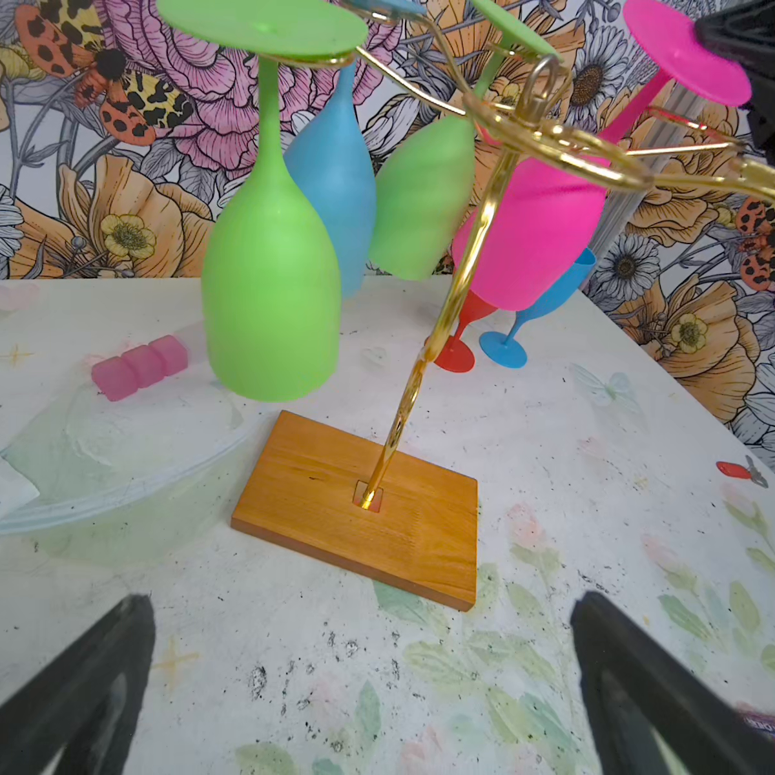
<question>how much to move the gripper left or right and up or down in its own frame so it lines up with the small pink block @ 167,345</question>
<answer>Left: 214 mm, then down: 97 mm</answer>
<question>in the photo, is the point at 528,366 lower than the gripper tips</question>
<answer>No</answer>
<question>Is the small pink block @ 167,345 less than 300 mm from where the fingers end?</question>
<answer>No</answer>
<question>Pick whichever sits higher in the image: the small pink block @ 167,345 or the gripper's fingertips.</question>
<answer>The small pink block @ 167,345</answer>
